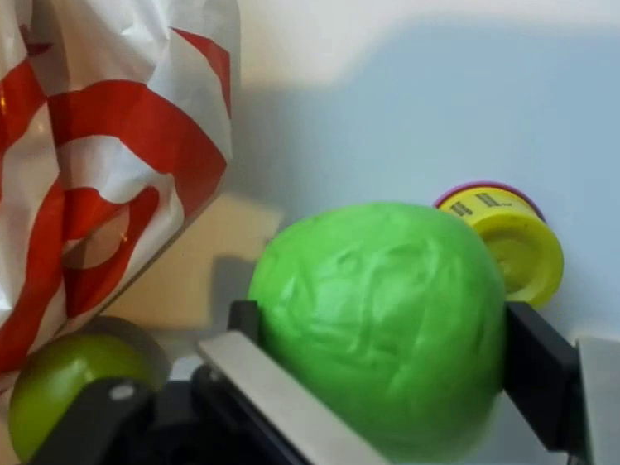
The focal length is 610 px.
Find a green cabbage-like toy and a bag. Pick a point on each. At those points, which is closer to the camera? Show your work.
Green cabbage-like toy: at (377, 285), depth ~ 14.6 cm
Bag: at (94, 31), depth ~ 23.2 cm
Compare the depths: 14.6 < 23.2
Answer: green cabbage-like toy
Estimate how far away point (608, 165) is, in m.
0.245
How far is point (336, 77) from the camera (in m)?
0.261
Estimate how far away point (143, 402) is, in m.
0.107
